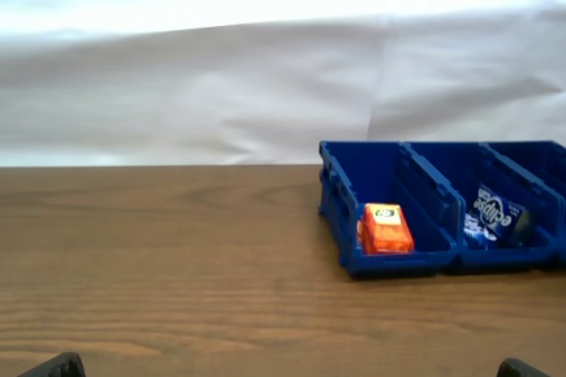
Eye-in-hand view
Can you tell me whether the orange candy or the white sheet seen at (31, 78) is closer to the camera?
The orange candy is nearer the lens.
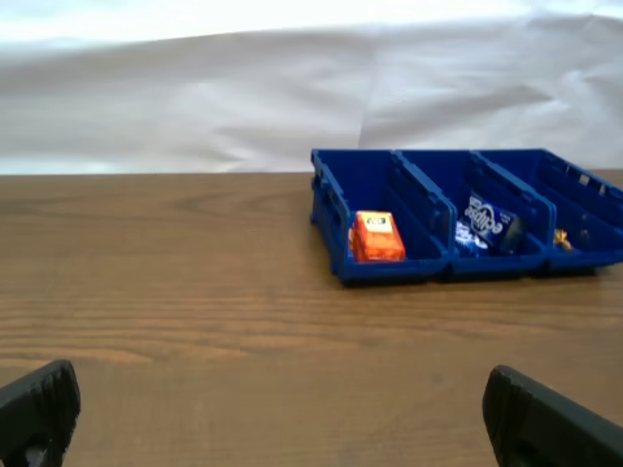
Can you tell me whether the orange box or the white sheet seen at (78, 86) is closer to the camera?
The orange box is nearer the lens.
